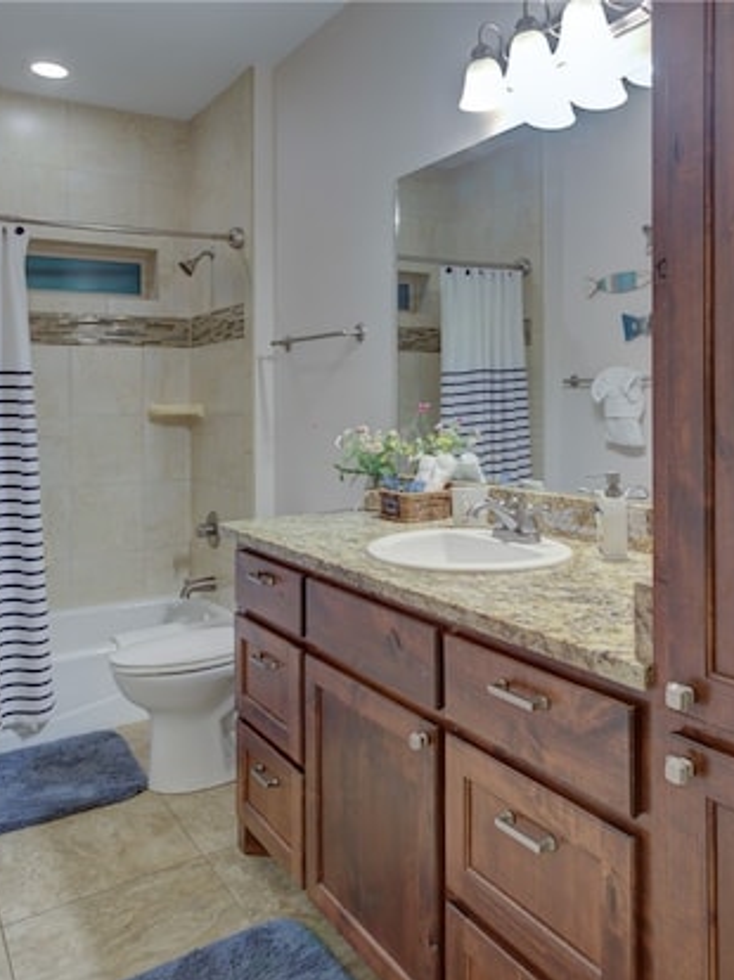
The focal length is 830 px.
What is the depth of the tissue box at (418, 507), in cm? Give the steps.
Edge pixels: (376, 505), (451, 506)
Real size ≈ 20.0 cm
Apparent size = √((451 - 376)² + (506 - 505)²) = 75 px
Distance = focal length · real size / apparent size = 830 · 20.0 / 75 = 221.3 cm
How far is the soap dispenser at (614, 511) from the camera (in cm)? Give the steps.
Edge pixels: (611, 472), (613, 560)
Real size ≈ 17.5 cm
Apparent size = √((613 - 611)² + (560 - 472)²) = 88 px
Distance = focal length · real size / apparent size = 830 · 17.5 / 88 = 165.1 cm
